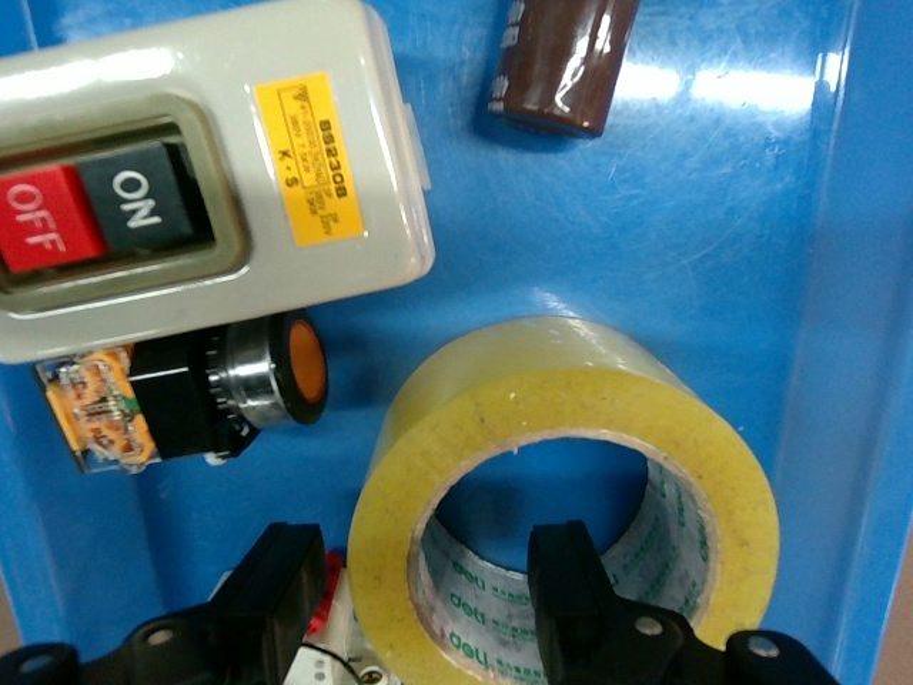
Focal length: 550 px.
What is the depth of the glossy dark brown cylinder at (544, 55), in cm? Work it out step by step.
Real size ≈ 2.8 cm
Opposite edges: (501, 46), (619, 72)
Size in the image = √((619 − 501)² + (72 − 46)²) = 121 px
Distance = focal length × real size / size in the image = 550 × 2.8 / 121 = 12.7 cm
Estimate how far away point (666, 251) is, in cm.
16.3
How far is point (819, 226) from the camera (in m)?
0.160
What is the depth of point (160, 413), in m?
0.142
